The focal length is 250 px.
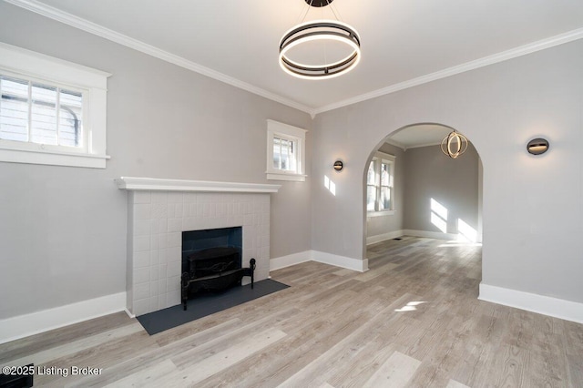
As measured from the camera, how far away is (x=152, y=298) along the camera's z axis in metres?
2.79

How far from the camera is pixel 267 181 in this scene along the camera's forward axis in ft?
14.3

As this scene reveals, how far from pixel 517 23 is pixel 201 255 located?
14.1 feet

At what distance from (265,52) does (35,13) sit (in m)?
2.22

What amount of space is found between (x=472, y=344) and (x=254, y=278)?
8.69ft

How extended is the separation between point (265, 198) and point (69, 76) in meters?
2.64

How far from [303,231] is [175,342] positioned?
10.2 ft

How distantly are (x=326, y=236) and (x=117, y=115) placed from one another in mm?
3802

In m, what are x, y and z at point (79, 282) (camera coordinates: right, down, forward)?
(-2.18, 0.91, 2.57)

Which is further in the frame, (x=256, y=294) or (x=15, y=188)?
(x=256, y=294)

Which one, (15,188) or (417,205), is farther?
(417,205)

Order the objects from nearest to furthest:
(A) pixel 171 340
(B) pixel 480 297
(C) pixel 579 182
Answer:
(A) pixel 171 340, (C) pixel 579 182, (B) pixel 480 297

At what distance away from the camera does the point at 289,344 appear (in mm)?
2209

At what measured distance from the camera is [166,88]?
3166mm

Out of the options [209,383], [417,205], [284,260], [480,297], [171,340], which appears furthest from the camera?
[417,205]

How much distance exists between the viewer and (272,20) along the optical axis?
8.27 feet

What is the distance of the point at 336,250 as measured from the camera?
4.76 m

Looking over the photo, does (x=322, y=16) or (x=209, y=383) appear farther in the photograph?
(x=322, y=16)

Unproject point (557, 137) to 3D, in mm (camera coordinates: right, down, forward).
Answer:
(2977, -638, 2805)

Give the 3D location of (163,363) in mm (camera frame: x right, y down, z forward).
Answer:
(-990, 1314, 1936)

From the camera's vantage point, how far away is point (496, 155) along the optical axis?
3.17 metres

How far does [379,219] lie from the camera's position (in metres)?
7.43

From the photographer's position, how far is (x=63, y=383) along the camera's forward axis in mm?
1729
